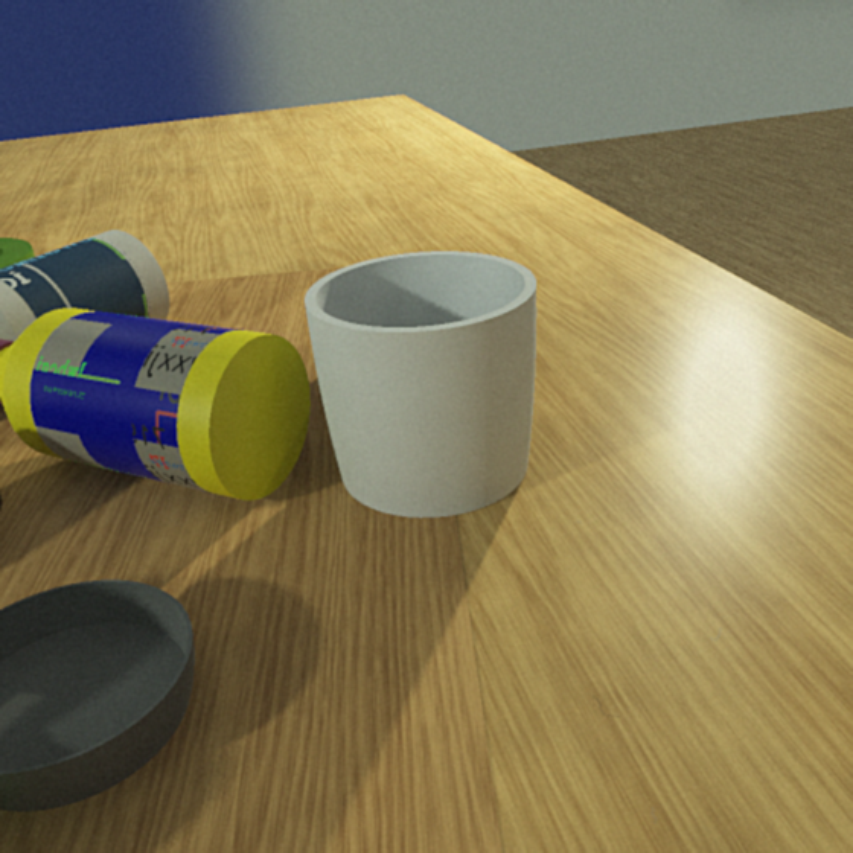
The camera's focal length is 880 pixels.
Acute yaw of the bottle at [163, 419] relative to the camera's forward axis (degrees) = 62°
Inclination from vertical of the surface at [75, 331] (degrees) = 74°
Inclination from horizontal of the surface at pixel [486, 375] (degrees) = 88°
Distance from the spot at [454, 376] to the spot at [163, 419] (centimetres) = 11 cm
